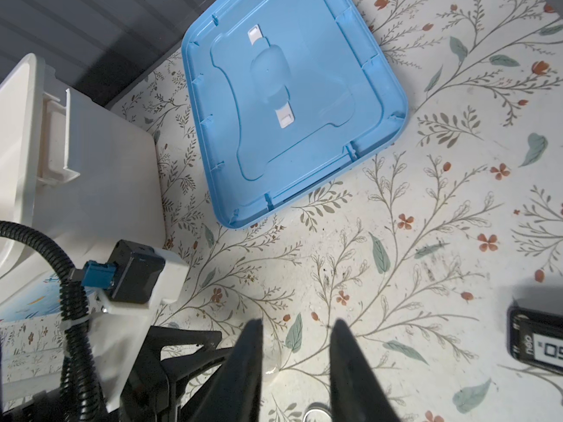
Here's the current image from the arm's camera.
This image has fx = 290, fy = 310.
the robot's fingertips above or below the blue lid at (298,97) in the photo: Below.
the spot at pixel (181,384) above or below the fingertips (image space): Below.
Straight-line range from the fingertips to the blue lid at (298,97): 28.1 cm.
